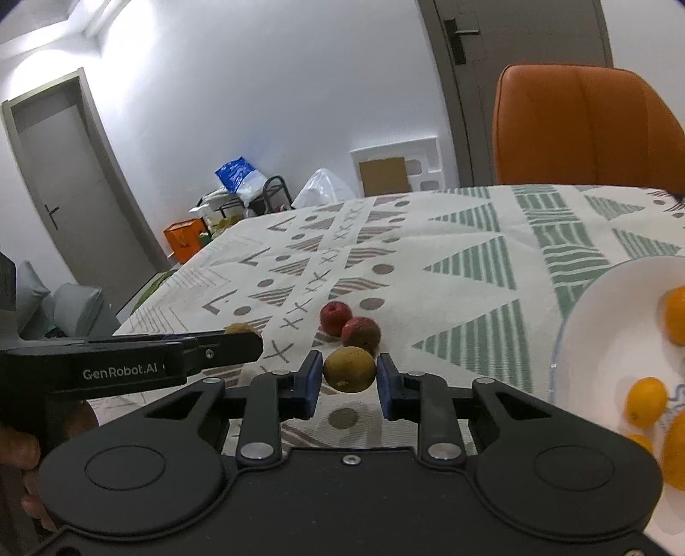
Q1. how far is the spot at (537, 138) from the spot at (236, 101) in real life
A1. ~1744mm.

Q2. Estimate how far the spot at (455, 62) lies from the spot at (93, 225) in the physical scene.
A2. ~2729mm.

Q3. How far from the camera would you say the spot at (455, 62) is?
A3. ~1158mm.

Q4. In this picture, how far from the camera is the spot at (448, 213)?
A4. ~331mm.

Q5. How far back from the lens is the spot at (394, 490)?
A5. ~46mm.

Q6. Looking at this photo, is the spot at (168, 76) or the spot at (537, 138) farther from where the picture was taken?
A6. The spot at (168, 76).

